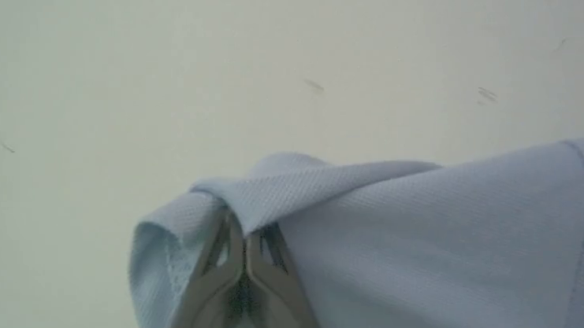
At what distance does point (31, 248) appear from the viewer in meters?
0.244

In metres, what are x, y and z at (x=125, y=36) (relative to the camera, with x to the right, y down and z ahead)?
(-0.112, -0.086, 0.251)

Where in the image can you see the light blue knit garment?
[463,280]

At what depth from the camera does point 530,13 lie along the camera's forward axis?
0.283m

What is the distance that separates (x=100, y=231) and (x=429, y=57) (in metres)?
0.254

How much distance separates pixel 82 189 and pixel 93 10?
0.395ft

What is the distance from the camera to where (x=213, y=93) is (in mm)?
256

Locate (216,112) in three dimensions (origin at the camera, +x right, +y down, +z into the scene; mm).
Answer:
(-51, -34, 257)

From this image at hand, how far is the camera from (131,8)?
0.250 m

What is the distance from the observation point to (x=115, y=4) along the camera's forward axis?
249 millimetres

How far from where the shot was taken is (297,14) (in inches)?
10.42

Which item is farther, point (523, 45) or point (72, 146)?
point (523, 45)

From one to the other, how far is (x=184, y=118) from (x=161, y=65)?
0.040 metres

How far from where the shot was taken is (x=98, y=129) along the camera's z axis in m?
0.246

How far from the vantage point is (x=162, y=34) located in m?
0.254

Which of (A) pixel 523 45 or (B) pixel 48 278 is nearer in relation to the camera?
(B) pixel 48 278

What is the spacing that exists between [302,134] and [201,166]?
0.072m

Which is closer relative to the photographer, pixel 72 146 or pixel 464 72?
pixel 72 146
